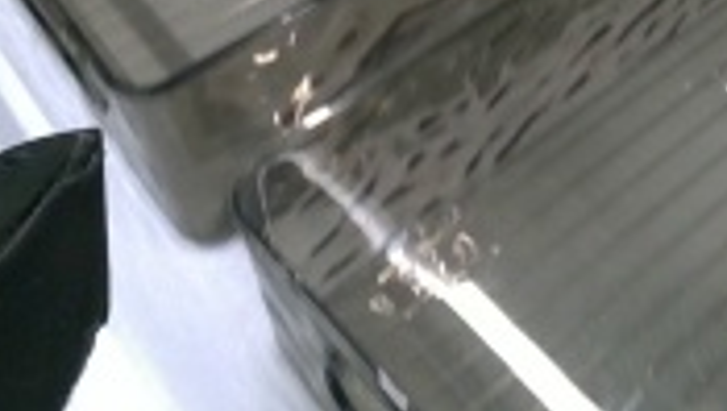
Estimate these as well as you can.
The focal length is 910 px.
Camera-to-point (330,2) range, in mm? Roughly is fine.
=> Roughly 205mm.
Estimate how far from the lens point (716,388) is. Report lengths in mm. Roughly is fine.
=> Roughly 234mm.
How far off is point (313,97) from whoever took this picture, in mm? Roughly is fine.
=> Roughly 230mm.
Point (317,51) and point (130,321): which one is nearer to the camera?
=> Point (317,51).
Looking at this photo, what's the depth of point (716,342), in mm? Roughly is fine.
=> Roughly 240mm.
